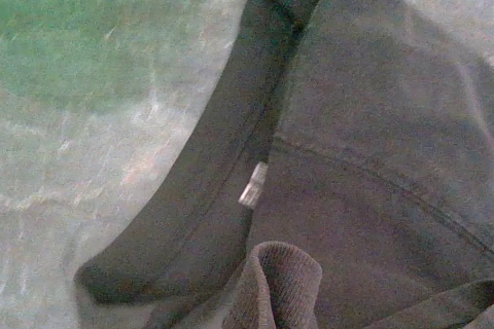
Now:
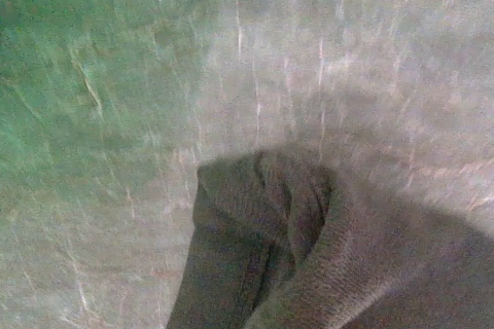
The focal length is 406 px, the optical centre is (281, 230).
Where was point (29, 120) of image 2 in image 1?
out of view
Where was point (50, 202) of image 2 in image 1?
[141, 29]
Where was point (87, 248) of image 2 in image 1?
[165, 65]
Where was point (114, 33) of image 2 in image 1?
out of view
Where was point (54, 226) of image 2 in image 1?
[140, 47]
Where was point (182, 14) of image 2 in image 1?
out of view
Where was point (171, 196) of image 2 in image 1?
[231, 36]
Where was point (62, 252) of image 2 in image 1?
[143, 67]
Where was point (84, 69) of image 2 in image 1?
out of view
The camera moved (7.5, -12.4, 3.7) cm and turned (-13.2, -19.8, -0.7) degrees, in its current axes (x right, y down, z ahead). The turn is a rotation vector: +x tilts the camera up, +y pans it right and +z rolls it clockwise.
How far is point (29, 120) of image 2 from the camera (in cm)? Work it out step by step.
In image 1: out of view, so can't triangulate
Depth by eye ≈ 12.6 cm
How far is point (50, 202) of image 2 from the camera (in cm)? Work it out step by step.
In image 1: (141, 29)
Lens distortion: small
With the camera's turn undone = (141, 29) rotated by (13.2, 19.8, 0.7) degrees = (281, -89)
Shift in y = -89 - 202 = -291 px
Pixels from centre = -89 - 230 = -319 px
Depth = (focal length × move down - pixels from centre × move ahead) / shift = (406 × (-12.4) - (-319) × 3.7) / (-291) = (-5034.4 - (-1180.3)) / (-291) = -3854.1 / (-291) = 13.2 cm
